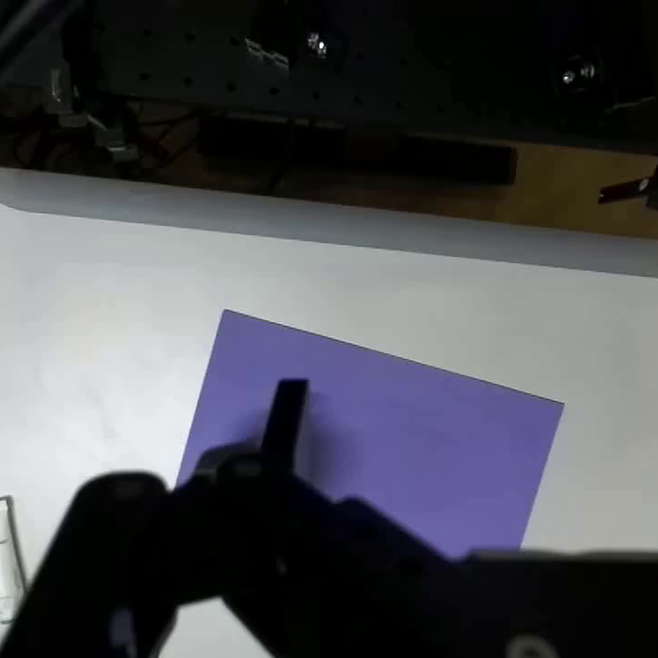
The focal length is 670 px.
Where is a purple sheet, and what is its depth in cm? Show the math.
Location: (426, 440)
Endpoints: (200, 396), (537, 488)
Span in pixels = √((537 - 200)² + (488 - 396)²) = 349 px
Physical span ≈ 32.6 cm
Distance = focal length × physical span / span in pixels = 670 × 32.6 / 349 = 62.6 cm
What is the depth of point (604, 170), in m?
1.57
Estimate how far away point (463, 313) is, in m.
0.61
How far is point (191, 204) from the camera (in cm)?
58.0
